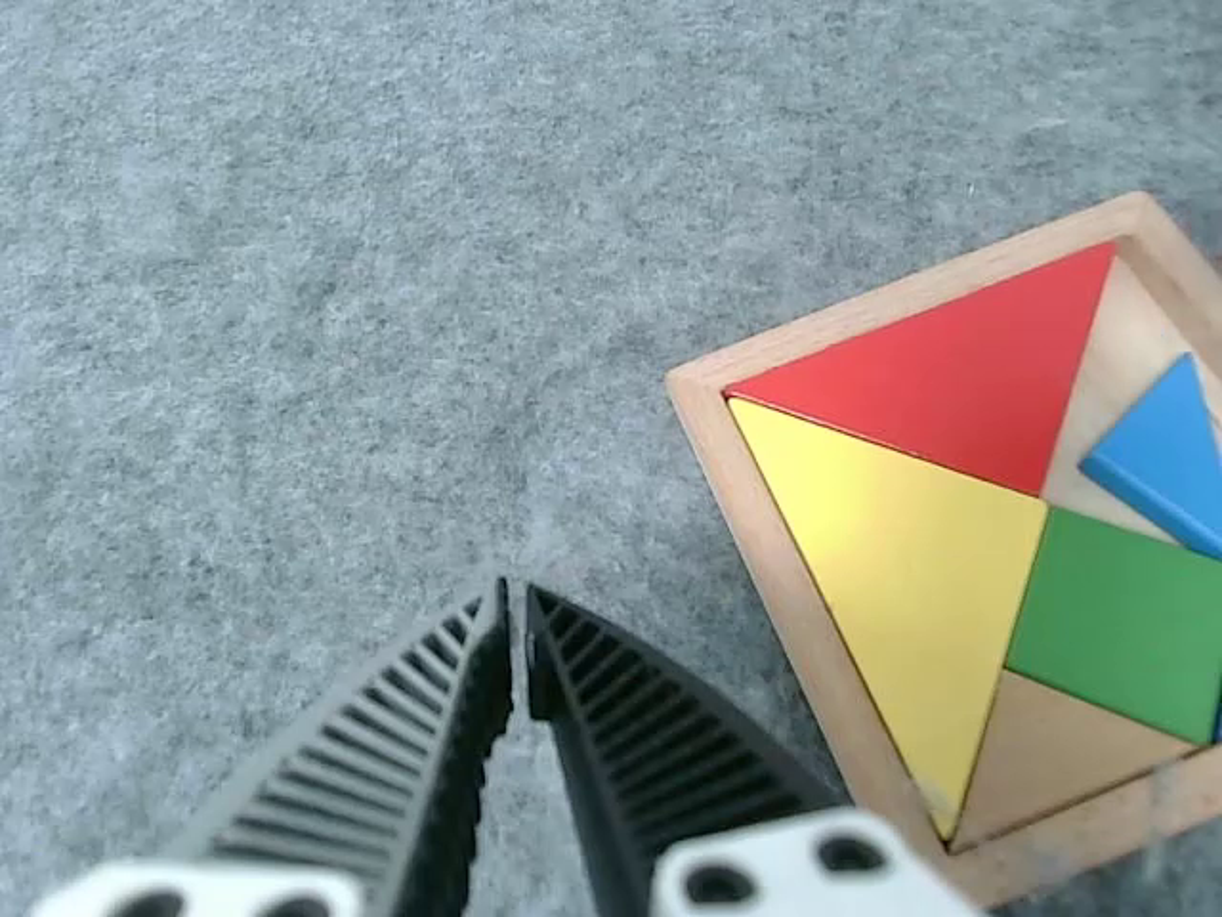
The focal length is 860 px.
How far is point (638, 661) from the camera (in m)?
0.11
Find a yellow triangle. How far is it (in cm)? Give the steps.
Location: (919, 549)
Edge pixels: (834, 620), (1043, 517)
Apparent span = √((1043 - 834)² + (620 - 517)²) = 233 px
Actual span ≈ 4.8 cm
Distance = focal length · actual span / apparent span = 860 · 4.8 / 233 = 17.7 cm
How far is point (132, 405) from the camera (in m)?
0.23
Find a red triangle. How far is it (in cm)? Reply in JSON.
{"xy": [961, 386], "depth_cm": 19.2}
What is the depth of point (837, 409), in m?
0.19
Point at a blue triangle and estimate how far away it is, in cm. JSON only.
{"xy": [1159, 463], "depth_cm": 17.9}
